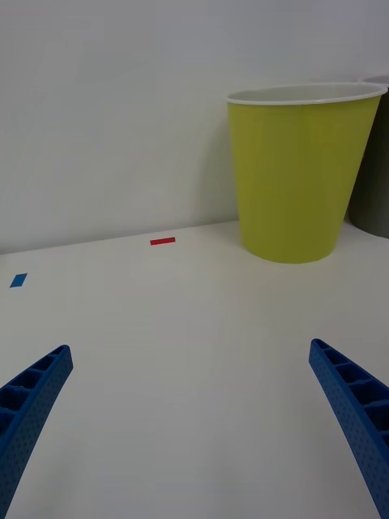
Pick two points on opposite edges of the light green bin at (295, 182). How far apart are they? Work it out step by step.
Actual size: about 28.0 cm
Edges: (305, 85), (320, 259)
Size in pixels = sqrt((320 - 305)^2 + (259 - 85)^2) = 175 px
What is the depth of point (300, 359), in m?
0.335
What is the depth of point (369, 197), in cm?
52.4
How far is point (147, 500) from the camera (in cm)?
23.6
